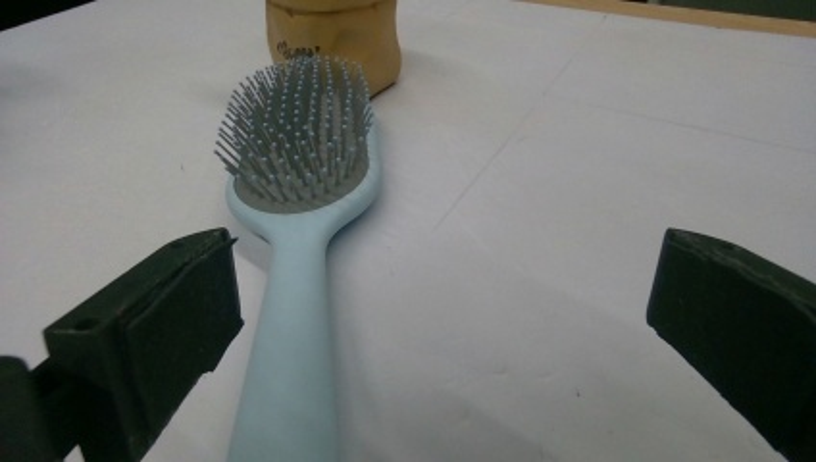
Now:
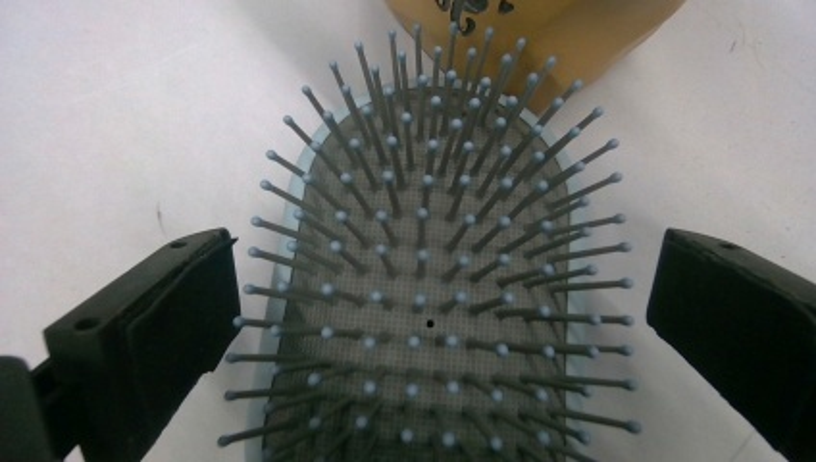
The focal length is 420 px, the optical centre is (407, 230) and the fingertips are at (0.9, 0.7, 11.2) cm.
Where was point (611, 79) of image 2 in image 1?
[400, 86]
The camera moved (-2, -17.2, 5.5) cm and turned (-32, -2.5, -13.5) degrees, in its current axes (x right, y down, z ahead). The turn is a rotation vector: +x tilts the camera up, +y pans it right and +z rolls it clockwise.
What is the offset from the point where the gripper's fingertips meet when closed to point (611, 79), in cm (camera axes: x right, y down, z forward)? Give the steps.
In image 1: (400, 86)
Lens distortion: small
Without the rotation = (400, 86) rotated by (32, 2.5, 13.5) degrees = (508, -278)
Parallax in y = -278 − 79 = -357 px
Pixels from centre = -278 − 230 = -508 px
Depth = (focal length × move down − pixels from centre × move ahead) / parallax = (420 × (-17.2) − (-508) × 5.5) / (-357) = (-7224 − (-2794)) / (-357) = -4430 / (-357) = 12.4 cm
Right of the camera = (x − centre x) × depth / focal length = (611 − 407) × 12.4 / 420 = 6.0 cm
Down from the camera = (y − centre y) × depth / focal length = (79 − 230) × 12.4 / 420 = -4.5 cm
From the fingertips = (right, down, depth) − fingertips = (6.0, -4.5, 12.4) − (0.9, 0.7, 11.2) = (5.1, -5.2, 1.2) cm
Between the fingers? no
